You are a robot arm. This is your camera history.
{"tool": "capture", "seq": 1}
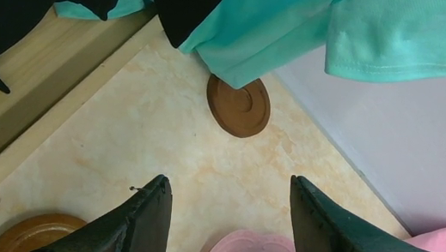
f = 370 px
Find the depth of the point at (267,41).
0.390 m.
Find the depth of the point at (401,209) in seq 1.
0.736 m.
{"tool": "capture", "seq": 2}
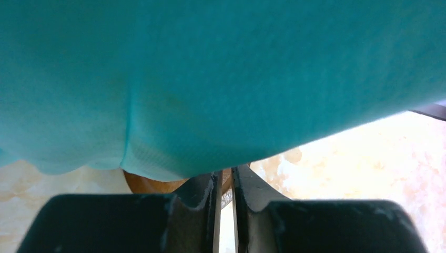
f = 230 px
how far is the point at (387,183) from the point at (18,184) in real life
0.380 m.
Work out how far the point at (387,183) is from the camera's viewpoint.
0.295 m.
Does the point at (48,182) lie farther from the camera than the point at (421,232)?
No.
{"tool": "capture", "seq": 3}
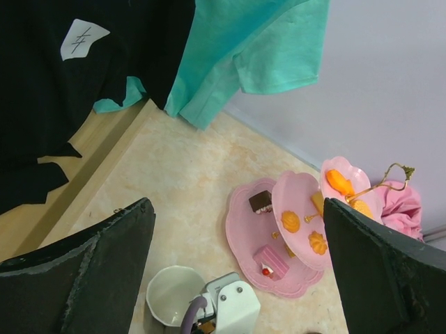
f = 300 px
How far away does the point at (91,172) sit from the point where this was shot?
0.525 m.
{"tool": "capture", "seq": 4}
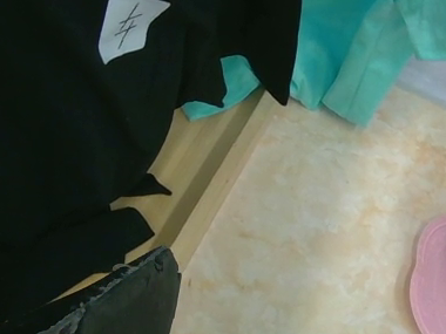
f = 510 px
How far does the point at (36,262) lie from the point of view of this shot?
0.509 m.
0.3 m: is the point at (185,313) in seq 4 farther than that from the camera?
Yes.
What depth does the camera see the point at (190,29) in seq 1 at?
0.327 m.
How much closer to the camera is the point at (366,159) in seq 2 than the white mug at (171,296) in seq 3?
0.168 m.
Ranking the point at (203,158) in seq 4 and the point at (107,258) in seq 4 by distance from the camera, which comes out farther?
The point at (203,158) in seq 4.
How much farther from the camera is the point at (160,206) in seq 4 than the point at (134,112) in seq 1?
0.139 m.
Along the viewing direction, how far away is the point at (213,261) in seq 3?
0.559 m.
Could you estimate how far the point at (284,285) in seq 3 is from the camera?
0.595 m.
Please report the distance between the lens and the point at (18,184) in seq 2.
0.147 m.
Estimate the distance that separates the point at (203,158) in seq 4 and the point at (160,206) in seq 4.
0.078 m.
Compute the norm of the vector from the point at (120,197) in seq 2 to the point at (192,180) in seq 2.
0.063 m.
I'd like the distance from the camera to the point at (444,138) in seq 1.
0.591 m.
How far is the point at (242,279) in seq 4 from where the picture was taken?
0.545 m.
